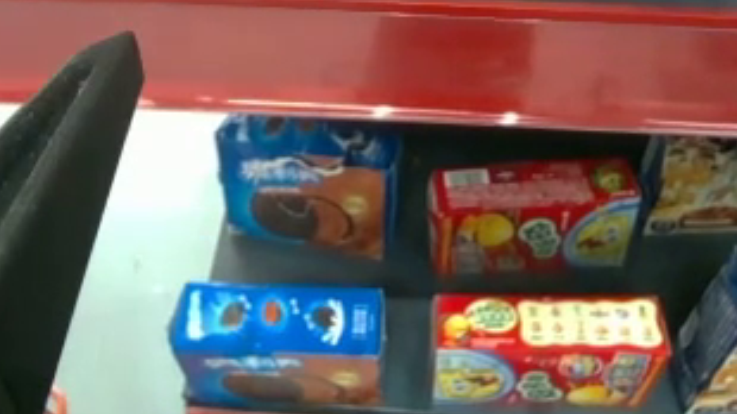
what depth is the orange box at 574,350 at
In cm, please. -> 49.6 cm
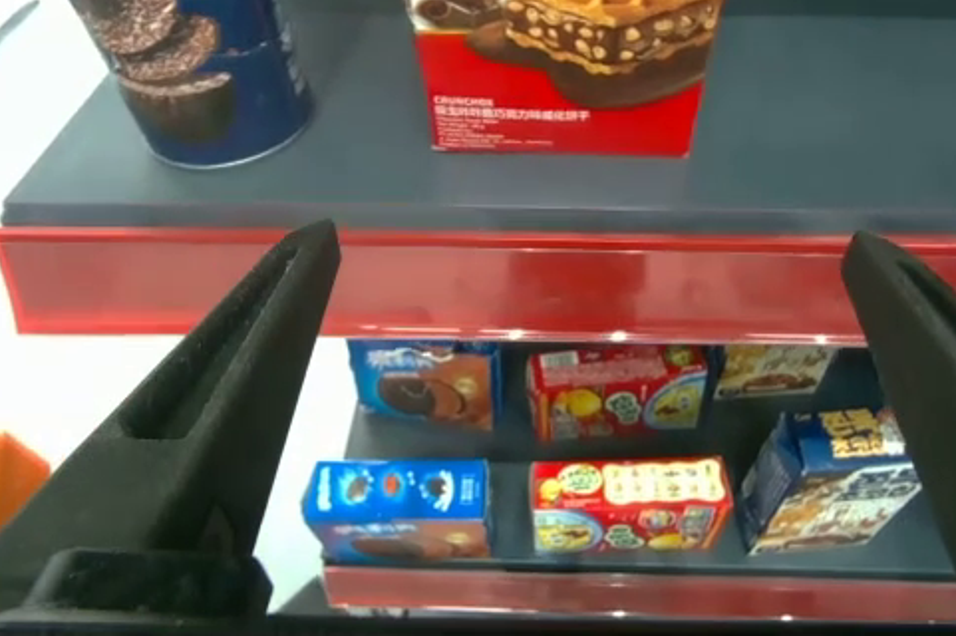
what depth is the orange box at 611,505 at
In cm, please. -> 48.5 cm
